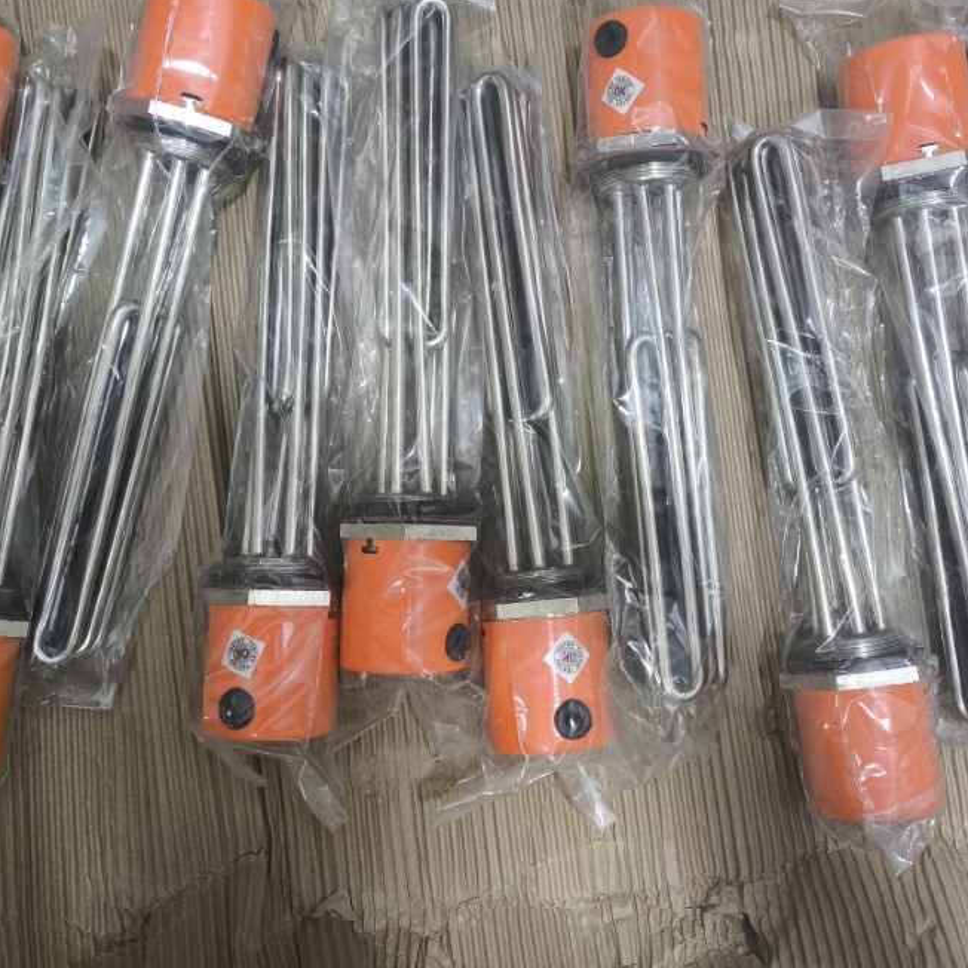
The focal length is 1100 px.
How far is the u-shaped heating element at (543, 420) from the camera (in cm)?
59.7
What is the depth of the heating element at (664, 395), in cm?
60.5
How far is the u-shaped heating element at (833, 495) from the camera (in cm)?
60.3
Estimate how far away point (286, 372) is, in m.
0.560
